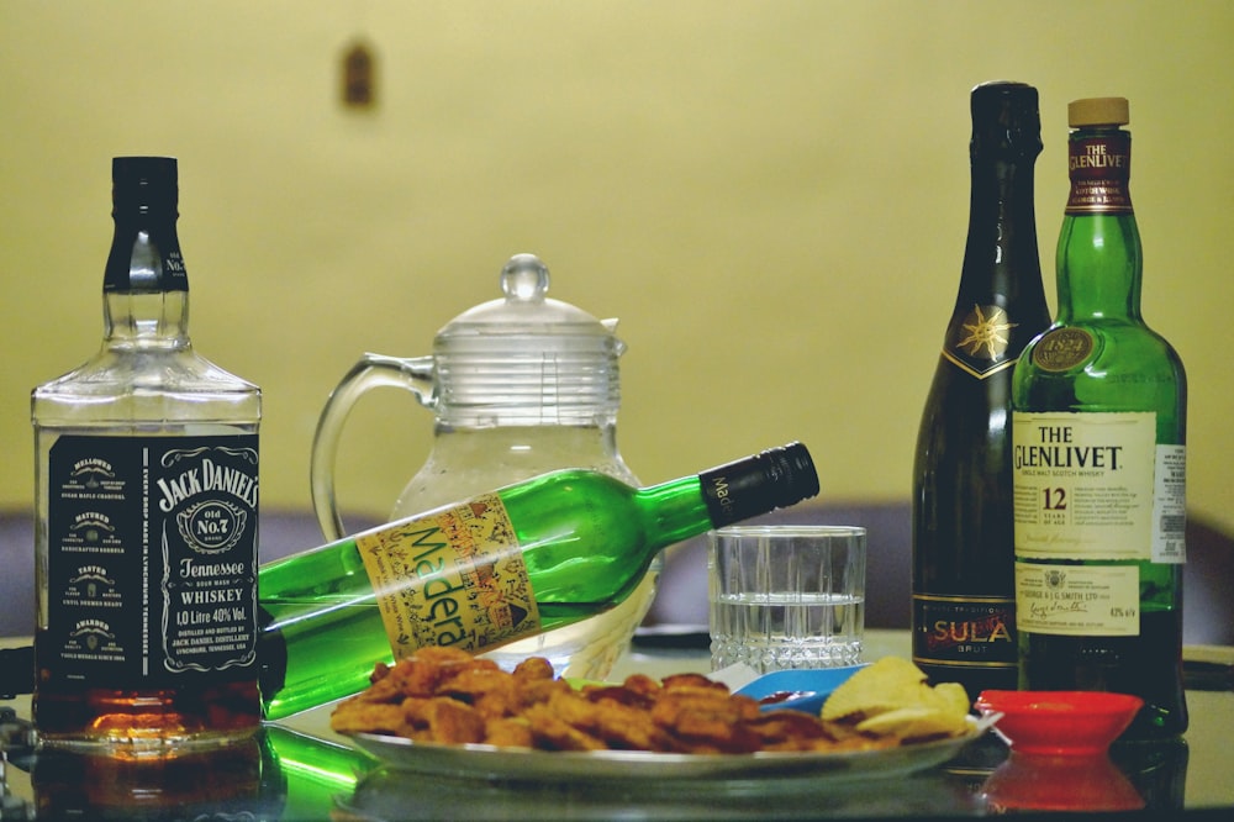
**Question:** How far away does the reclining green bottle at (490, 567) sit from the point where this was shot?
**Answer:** It's roughly 1169 millimeters from the lens.

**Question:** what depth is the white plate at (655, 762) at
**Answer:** Somewhere near 957 millimeters.

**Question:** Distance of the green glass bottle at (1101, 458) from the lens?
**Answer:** I'd say 1128 millimeters.

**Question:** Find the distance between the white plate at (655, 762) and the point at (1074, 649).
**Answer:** Somewhere around 275 millimeters.

